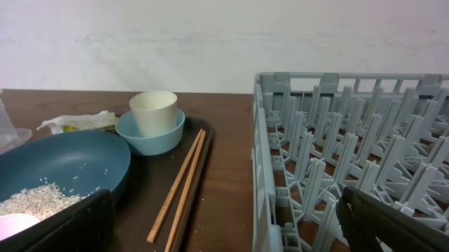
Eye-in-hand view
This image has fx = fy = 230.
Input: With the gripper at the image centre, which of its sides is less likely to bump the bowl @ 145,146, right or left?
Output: right
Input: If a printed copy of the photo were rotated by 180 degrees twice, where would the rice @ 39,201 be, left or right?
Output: left
